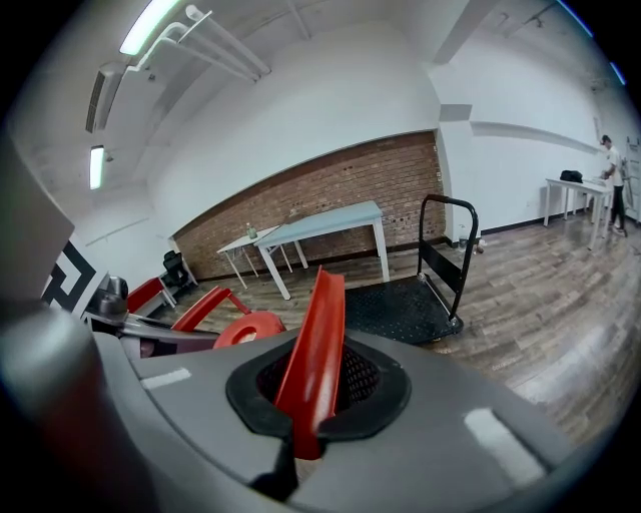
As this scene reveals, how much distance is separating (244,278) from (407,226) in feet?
9.261

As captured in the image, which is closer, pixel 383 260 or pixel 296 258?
pixel 383 260

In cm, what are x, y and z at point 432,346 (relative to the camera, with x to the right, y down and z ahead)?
(69.3, 58.7, 73.9)

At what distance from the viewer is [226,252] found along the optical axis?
197.2 centimetres

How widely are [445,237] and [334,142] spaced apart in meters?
1.819

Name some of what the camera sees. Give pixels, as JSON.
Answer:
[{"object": "person", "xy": [618, 181]}, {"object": "cap", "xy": [250, 328]}]

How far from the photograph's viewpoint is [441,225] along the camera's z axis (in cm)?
163.8

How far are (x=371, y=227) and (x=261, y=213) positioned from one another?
157.6cm

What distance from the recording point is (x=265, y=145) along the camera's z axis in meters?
1.594

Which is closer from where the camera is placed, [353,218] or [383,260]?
[353,218]

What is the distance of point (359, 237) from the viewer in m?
1.967

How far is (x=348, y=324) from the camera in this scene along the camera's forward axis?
94.3 centimetres

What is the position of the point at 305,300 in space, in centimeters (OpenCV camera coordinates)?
(-18.4, 50.9, 159.8)

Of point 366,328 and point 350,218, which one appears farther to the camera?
point 350,218

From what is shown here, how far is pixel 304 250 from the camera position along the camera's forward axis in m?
2.233

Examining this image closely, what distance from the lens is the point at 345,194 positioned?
176.9 cm

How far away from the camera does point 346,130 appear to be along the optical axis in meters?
1.353

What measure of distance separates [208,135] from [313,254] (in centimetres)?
253.9
